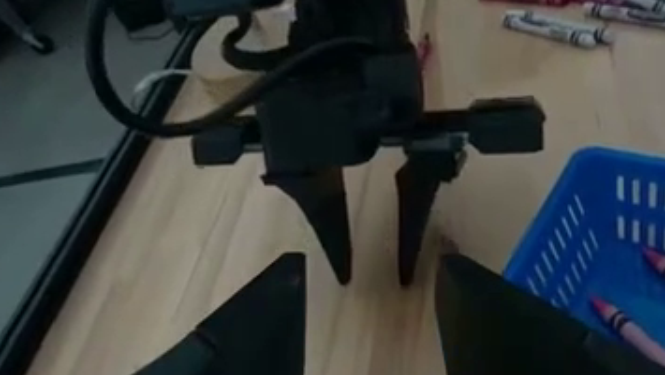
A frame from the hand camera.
Point x=276, y=233 is at a depth of 40.9cm.
The camera sees point x=25, y=276 at a depth of 201.1cm.
The photo places point x=525, y=0 at a depth of 48.1cm.
As far as I can tell, point x=652, y=141 is 34.1cm from the camera.
The camera depth at point x=317, y=269 is 37.3cm.
The z-distance from the camera to point x=443, y=205 is 37.0cm.
From the viewpoint of this photo, point x=38, y=184 is 241.7cm away.
